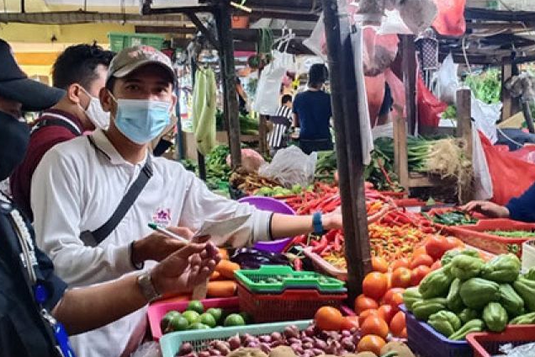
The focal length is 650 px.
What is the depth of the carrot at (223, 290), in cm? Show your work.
Edge pixels: (207, 289), (236, 288)
Real size ≈ 16.3 cm
Apparent size = √((236 - 207)² + (289 - 288)²) = 29 px
Distance from the camera = focal length × real size / apparent size = 650 × 16.3 / 29 = 365.3 cm
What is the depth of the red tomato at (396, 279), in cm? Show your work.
Edge pixels: (383, 275), (412, 275)
Real size ≈ 14.6 cm
Apparent size = 412 - 383 = 29 px
Distance from the camera = focal length × real size / apparent size = 650 × 14.6 / 29 = 327.2 cm
